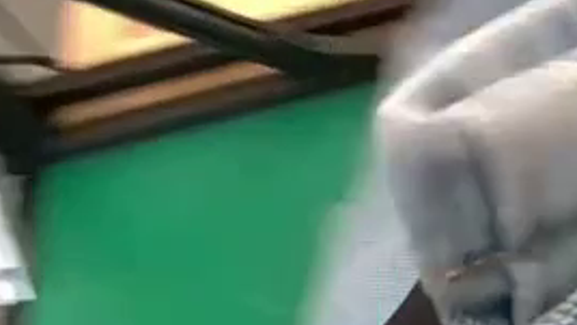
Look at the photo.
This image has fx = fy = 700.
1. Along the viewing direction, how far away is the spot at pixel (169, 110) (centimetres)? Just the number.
54.5
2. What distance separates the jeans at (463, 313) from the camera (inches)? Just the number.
3.0
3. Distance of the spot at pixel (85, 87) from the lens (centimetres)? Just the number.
57.0
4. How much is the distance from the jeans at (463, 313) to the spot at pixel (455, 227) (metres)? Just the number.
0.010
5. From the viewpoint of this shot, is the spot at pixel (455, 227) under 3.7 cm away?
No.
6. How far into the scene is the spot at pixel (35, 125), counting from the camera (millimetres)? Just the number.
543
